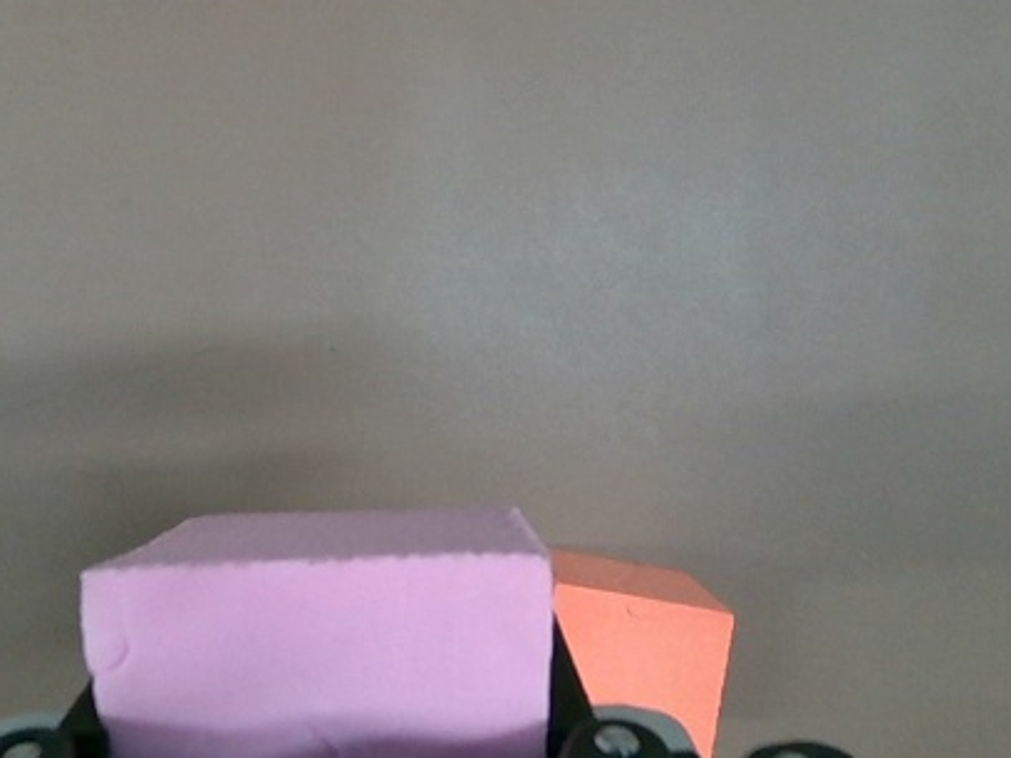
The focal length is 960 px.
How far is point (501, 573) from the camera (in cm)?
12.4
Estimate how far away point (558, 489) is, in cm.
38.0
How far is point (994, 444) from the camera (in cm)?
38.4
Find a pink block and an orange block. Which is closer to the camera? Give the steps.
Pink block: at (323, 682), depth ≈ 12.7 cm
Orange block: at (647, 637), depth ≈ 32.1 cm
Comparison: 12.7 < 32.1
Closer to the camera: pink block
